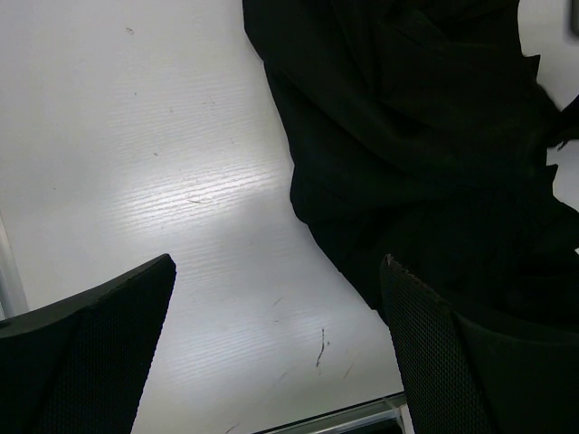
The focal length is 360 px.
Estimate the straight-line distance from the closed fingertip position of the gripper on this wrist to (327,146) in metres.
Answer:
0.175

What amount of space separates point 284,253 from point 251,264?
35mm

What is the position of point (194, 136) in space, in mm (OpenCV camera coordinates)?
(-90, -81, 339)

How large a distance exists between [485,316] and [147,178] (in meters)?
0.317

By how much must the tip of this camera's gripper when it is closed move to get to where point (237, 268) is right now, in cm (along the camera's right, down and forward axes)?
(-4.5, 3.1, 20.1)

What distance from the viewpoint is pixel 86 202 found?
332mm

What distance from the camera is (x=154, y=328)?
12.6cm

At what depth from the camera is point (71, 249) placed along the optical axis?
33.3cm

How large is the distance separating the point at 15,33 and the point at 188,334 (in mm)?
318

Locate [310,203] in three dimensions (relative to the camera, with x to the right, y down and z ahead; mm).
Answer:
(20, -15, 328)

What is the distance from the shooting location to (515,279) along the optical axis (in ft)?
1.143

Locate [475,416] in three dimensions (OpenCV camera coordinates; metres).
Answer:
(0.038, 0.041, 0.073)

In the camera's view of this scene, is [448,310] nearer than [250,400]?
Yes

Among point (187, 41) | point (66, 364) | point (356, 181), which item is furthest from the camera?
point (187, 41)

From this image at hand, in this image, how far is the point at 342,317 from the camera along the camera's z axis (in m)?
0.364

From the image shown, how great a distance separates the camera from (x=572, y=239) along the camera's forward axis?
0.357m

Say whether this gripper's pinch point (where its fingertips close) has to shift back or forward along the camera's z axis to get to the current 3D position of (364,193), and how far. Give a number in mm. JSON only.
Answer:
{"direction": "forward", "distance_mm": 154}

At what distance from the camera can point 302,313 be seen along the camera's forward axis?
0.360 metres

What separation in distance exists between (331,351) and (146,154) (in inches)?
10.57

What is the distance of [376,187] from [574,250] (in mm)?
242

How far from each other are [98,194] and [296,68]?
21.7cm

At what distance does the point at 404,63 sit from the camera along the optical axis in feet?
0.978

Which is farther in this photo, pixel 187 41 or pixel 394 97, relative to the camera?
pixel 187 41

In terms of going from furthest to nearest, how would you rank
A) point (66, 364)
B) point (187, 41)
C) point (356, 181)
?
1. point (187, 41)
2. point (356, 181)
3. point (66, 364)

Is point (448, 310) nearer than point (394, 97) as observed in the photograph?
Yes

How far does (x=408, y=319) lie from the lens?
0.110 meters

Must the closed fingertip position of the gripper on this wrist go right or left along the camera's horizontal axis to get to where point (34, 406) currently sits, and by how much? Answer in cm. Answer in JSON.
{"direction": "left", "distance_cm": 4.4}
